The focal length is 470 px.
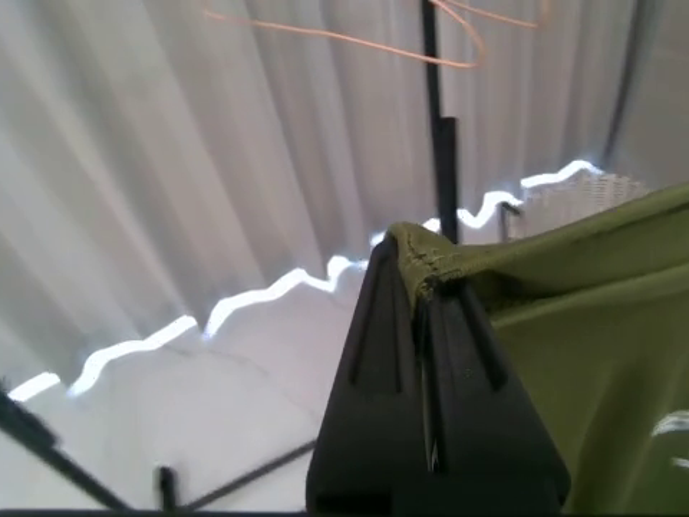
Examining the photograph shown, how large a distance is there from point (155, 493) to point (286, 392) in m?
0.380

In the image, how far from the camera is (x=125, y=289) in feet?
4.553

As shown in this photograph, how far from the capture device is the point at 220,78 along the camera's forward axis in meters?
1.153

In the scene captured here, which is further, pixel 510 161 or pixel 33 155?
pixel 510 161

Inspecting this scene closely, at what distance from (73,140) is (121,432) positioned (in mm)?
768

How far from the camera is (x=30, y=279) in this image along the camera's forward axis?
4.167 feet

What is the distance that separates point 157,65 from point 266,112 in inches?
10.86

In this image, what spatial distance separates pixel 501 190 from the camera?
5.620 ft

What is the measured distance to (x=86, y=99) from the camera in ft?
3.521

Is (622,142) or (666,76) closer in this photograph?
(666,76)

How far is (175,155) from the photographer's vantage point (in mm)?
1222

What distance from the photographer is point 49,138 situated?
1091 millimetres

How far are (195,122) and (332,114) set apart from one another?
0.358m

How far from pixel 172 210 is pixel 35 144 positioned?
345 mm

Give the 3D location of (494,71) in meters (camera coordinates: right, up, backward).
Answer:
(0.467, 0.581, -1.420)

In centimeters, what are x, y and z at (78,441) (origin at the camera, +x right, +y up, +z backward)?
(-71.9, -49.7, -128.6)

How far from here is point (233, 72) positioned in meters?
1.154

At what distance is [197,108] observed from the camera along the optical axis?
3.844 feet

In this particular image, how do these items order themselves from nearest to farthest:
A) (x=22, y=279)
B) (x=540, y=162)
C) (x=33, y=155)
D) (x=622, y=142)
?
(x=33, y=155) < (x=22, y=279) < (x=622, y=142) < (x=540, y=162)

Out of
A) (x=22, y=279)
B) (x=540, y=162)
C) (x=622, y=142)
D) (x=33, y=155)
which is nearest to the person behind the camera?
(x=33, y=155)

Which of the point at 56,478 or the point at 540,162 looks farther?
the point at 540,162

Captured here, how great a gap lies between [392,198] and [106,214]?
852 mm

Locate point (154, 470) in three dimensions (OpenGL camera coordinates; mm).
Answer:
(-473, -530, -1178)
